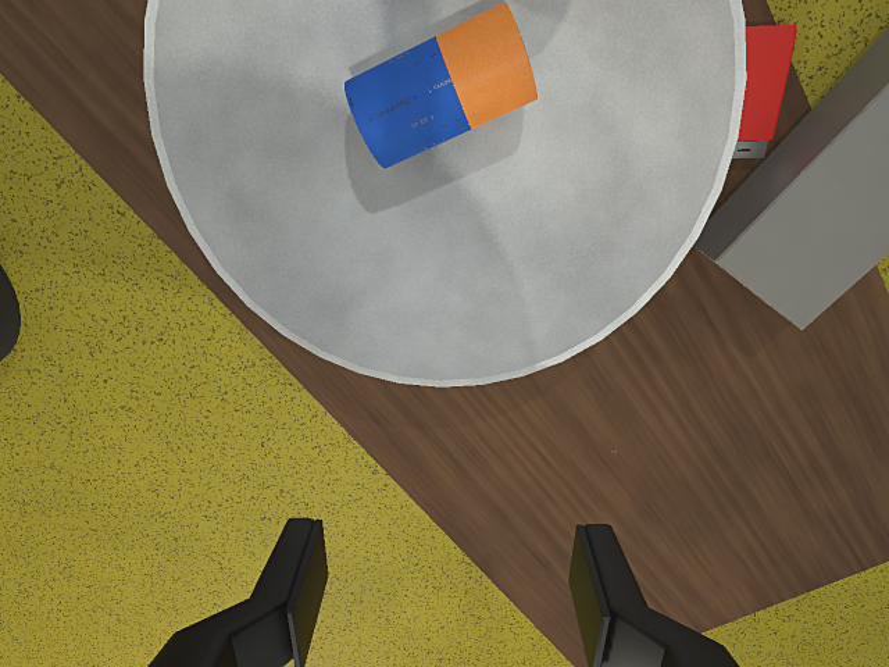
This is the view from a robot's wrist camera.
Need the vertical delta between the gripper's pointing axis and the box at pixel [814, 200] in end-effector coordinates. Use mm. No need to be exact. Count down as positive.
-82
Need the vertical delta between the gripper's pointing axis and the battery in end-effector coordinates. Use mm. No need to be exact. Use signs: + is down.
-120
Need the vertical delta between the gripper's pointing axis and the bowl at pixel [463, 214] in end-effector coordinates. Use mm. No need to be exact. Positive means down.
-71
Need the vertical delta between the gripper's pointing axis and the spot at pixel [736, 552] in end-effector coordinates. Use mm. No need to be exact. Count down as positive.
127
